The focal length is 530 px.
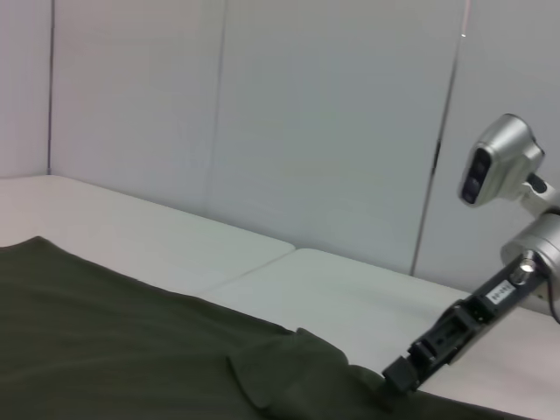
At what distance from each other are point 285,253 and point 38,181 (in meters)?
0.533

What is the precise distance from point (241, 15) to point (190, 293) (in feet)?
1.602

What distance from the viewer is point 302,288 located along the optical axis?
693 millimetres

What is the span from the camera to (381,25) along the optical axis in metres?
0.779

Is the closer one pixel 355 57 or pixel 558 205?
pixel 558 205

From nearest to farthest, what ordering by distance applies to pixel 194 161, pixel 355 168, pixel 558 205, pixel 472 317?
pixel 472 317, pixel 558 205, pixel 355 168, pixel 194 161

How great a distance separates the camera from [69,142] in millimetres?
1084

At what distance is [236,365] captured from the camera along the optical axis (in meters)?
0.468

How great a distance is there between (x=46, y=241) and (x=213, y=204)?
0.318 metres

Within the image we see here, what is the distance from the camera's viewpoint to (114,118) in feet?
3.360

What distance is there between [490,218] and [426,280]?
13.1 centimetres

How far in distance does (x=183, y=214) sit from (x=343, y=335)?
46.3 cm

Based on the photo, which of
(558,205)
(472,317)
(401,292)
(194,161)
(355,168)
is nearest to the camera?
(472,317)

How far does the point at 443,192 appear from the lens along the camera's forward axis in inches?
30.68

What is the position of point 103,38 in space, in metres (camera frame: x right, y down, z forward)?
(-0.318, -0.327, 1.003)

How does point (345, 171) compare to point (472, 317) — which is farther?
point (345, 171)

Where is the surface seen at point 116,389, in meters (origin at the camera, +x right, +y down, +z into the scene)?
(-0.123, 0.138, 0.421)

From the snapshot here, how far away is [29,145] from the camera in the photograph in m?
1.055

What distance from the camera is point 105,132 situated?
1.040m

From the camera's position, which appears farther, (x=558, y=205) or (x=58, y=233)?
(x=58, y=233)

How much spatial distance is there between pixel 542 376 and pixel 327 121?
0.465 meters

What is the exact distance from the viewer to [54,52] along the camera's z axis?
3.470 ft

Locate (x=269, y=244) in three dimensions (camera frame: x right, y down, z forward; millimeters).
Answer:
(-8, 50, 861)
